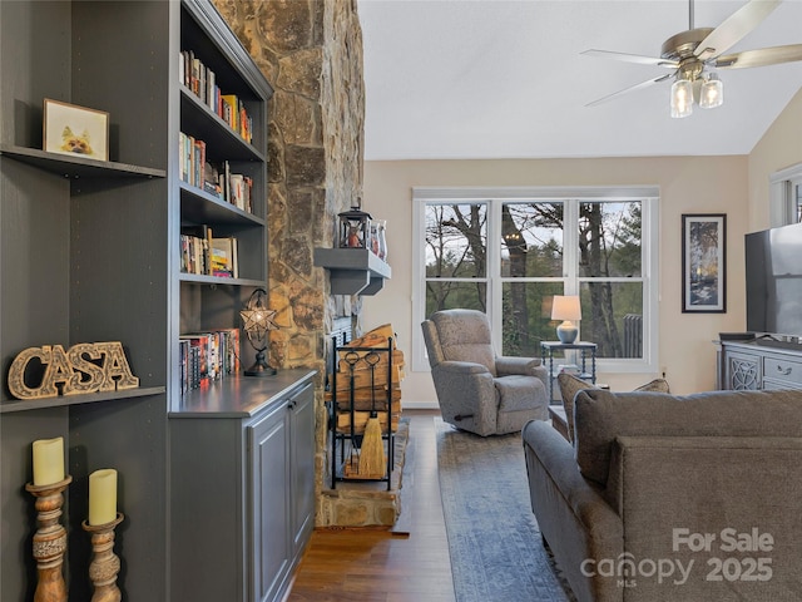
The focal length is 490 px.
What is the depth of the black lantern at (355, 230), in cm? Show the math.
Opposite edges: (354, 206), (354, 248)
Physical span ~ 25.1 cm
Apparent span = 248 - 206 = 42 px
Distance = focal length * physical span / apparent span = 490 * 25.1 / 42 = 292.8 cm
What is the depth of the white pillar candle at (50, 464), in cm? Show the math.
Opposite edges: (48, 438), (48, 485)
Physical span ~ 13.4 cm
Apparent span = 485 - 438 = 47 px
Distance = focal length * physical span / apparent span = 490 * 13.4 / 47 = 139.7 cm
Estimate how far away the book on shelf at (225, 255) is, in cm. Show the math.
Opposite edges: (223, 237), (223, 276)
Physical span ~ 19.3 cm
Apparent span = 276 - 237 = 39 px
Distance = focal length * physical span / apparent span = 490 * 19.3 / 39 = 242.5 cm
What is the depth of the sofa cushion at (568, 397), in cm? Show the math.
Opposite edges: (594, 384), (569, 440)
Physical span ~ 23.5 cm
Apparent span = sqrt((594 - 569)**2 + (440 - 384)**2) = 61 px
Distance = focal length * physical span / apparent span = 490 * 23.5 / 61 = 188.8 cm
